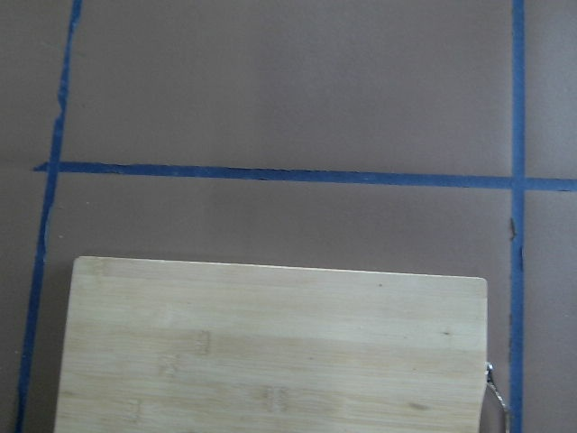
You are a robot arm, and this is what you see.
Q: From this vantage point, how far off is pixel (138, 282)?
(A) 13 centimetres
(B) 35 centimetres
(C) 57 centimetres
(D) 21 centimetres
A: B
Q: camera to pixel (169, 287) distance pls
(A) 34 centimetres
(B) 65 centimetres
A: A
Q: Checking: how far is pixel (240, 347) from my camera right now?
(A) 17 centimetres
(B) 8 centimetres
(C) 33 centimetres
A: C
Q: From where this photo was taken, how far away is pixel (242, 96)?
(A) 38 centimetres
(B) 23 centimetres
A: A
